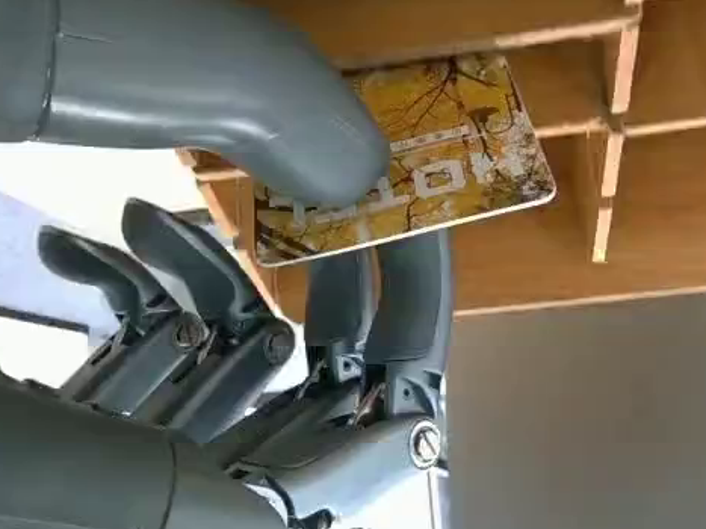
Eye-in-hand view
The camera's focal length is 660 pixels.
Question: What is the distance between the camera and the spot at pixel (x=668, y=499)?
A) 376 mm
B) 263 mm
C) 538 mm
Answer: B)

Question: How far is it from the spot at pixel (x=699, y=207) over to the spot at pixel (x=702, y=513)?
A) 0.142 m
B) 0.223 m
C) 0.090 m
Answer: A)

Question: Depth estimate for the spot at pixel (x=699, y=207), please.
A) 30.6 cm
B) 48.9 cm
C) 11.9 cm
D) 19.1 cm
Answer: D)

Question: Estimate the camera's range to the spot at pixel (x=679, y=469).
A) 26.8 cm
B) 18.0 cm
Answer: A)

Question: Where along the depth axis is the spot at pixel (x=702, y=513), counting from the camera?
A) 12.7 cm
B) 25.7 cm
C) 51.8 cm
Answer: B)

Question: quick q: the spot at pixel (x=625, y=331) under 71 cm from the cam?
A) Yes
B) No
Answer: A)

